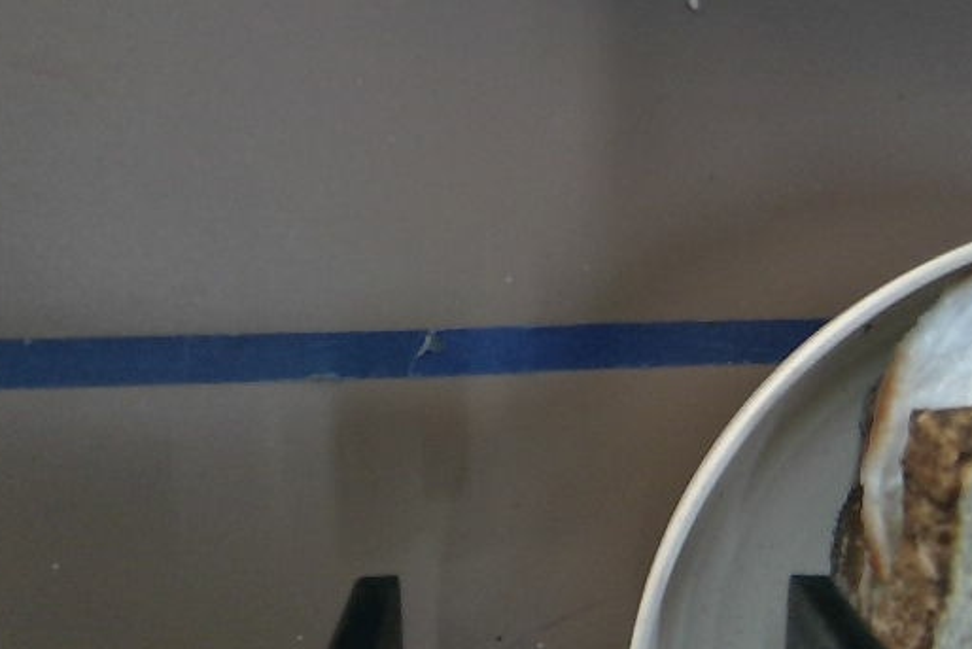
To drag the plate at (753, 519) away from the centre of the photo, which way should it be pulled, left or right?
=> right
After turning this image 90 degrees to the right, is the plate at (753, 519) in the bottom or top half?
=> bottom
